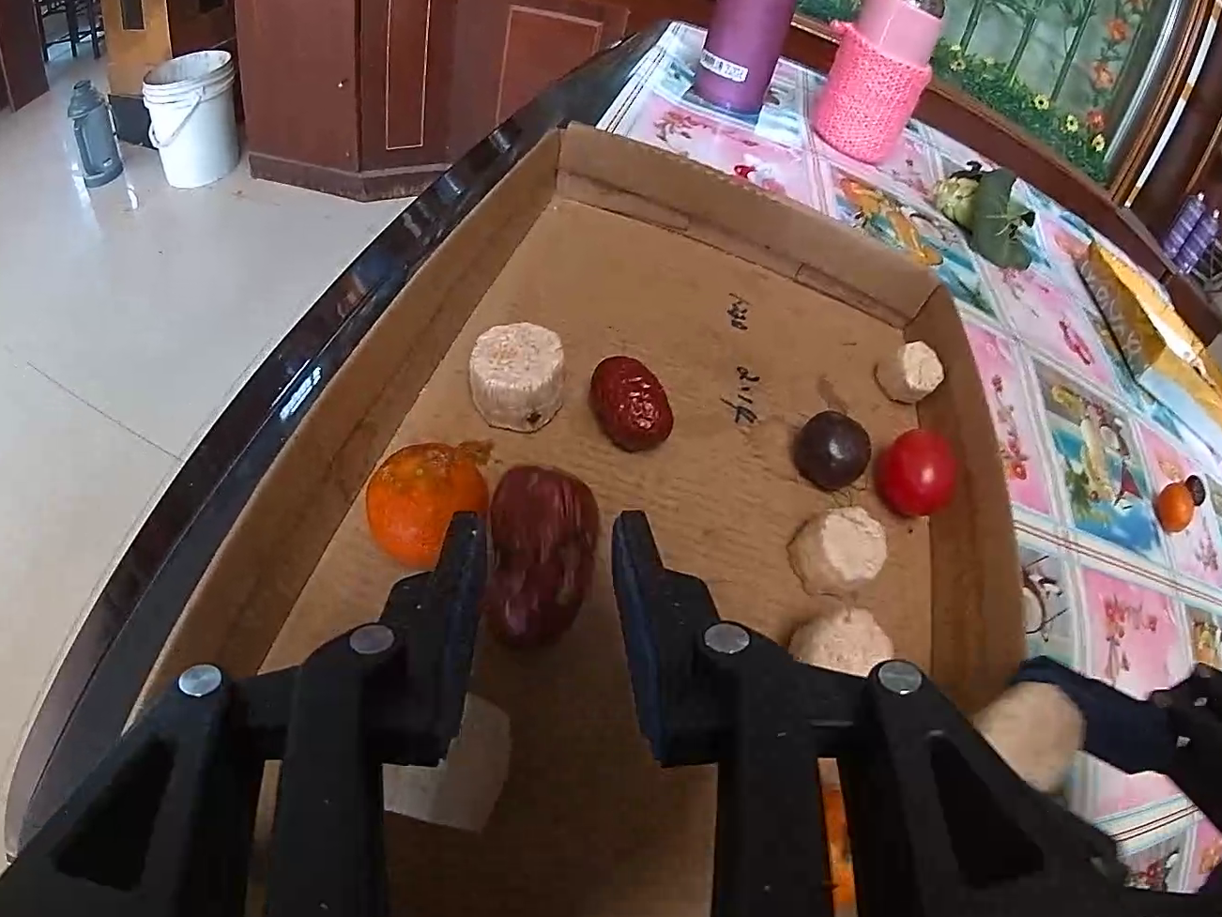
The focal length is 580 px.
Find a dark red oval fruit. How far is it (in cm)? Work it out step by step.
Location: (628, 399)
Edge pixels: (607, 358), (652, 447)
Size in pixels = sqrt((652 - 607)^2 + (447 - 358)^2) = 100 px
Physical size ≈ 3.1 cm
Depth = focal length * physical size / size in pixels = 580 * 3.1 / 100 = 18.0 cm
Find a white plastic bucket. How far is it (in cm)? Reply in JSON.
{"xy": [185, 94], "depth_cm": 124.7}
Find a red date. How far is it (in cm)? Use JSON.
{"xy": [544, 513], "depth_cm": 13.7}
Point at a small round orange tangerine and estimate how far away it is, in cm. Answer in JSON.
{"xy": [420, 483], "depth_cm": 13.4}
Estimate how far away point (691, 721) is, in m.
0.065
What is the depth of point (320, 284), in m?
1.275
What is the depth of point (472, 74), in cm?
131.8
